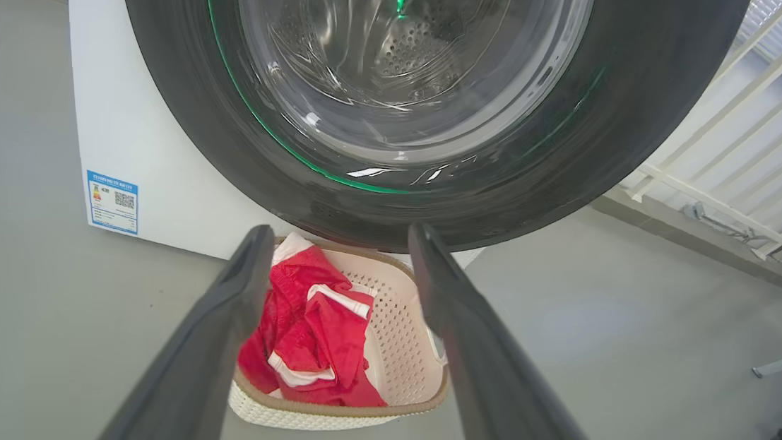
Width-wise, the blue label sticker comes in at 0.07 m.
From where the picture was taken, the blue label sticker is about 0.47 m away.
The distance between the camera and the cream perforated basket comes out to 0.53 m.
